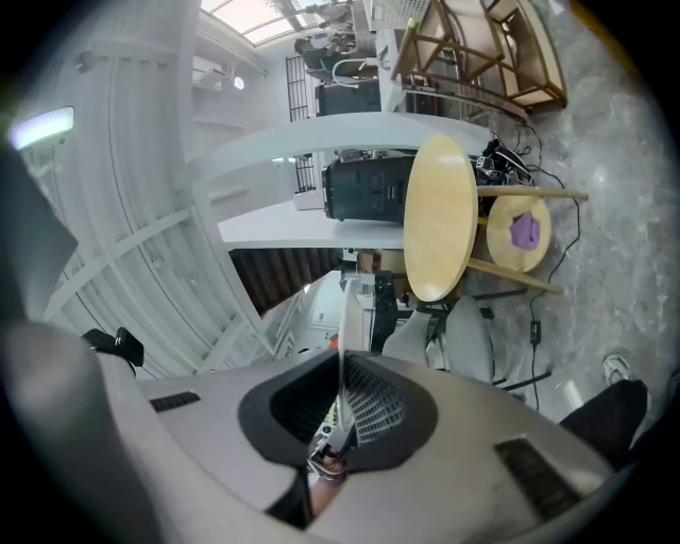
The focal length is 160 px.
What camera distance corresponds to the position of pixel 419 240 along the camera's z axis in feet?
1.916

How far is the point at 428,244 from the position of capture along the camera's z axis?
0.493 meters

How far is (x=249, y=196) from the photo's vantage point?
16.044 feet

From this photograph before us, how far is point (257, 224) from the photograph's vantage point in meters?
2.101

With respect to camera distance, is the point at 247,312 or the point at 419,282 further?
the point at 247,312

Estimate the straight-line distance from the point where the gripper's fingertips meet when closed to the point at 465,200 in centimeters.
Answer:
37.0

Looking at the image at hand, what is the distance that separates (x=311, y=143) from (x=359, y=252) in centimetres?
133.3

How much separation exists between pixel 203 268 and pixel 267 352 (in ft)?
6.205

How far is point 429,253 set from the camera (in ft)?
1.580

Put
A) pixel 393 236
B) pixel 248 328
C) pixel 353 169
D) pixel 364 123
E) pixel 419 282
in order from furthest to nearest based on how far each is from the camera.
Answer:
pixel 248 328
pixel 393 236
pixel 353 169
pixel 364 123
pixel 419 282

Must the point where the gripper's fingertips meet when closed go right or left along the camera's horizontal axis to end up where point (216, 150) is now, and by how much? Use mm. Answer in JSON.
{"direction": "left", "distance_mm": 976}

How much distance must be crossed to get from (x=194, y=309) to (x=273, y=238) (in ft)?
4.164

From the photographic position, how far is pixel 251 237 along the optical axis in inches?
66.17

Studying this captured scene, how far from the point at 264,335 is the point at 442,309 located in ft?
8.518

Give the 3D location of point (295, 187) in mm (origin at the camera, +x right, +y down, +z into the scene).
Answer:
(-1708, -3032, 5662)

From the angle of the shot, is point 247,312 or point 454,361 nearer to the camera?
point 454,361

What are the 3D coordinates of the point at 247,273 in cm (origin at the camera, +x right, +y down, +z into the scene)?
(-134.7, 9.5, 212.7)

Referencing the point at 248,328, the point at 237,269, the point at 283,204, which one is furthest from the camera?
the point at 283,204

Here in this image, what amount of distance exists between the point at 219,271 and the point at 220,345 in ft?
3.273

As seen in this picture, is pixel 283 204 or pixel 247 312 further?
pixel 283 204

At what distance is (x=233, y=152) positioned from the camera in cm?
92.1

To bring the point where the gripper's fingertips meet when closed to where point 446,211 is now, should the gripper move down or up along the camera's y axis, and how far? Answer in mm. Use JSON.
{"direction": "up", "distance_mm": 196}

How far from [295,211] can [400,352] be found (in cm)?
240.8

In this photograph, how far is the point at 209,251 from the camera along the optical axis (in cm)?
147.0

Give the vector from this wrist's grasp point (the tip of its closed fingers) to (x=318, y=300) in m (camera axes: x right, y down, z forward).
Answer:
(-0.620, 0.871, 4.299)

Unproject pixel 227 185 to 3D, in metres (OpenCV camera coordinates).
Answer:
(-3.553, -2.574, 4.145)

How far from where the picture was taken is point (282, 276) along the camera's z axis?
2.677 metres
